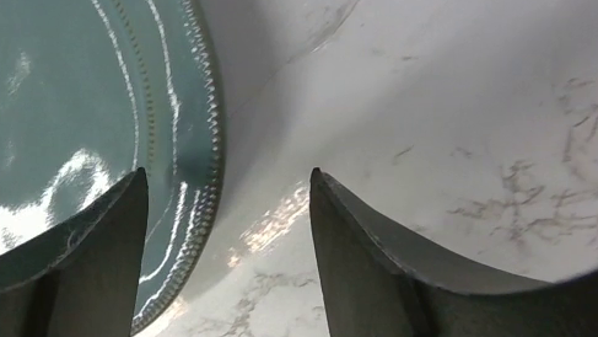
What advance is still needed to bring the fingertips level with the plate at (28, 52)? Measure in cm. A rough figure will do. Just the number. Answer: 6
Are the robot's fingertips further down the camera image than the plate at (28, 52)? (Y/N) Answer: Y.
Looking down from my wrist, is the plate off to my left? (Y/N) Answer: Y.
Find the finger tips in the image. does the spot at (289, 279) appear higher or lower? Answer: Lower.
